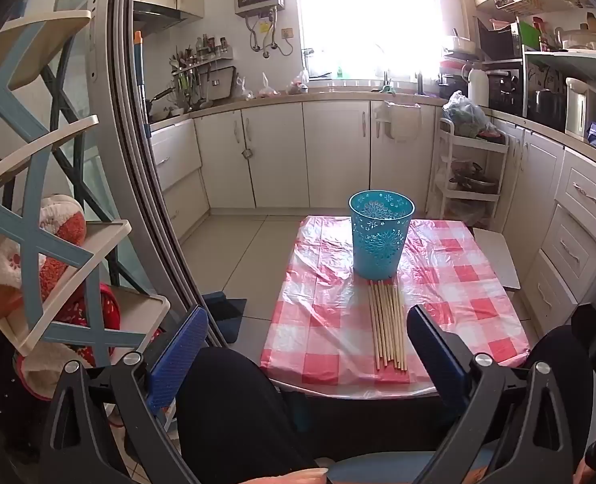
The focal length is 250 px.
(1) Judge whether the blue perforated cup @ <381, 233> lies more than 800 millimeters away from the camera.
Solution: nope
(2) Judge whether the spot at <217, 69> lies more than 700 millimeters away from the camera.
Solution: yep
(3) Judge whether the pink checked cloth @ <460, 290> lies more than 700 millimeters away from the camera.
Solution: nope
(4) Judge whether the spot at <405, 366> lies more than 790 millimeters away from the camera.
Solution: nope
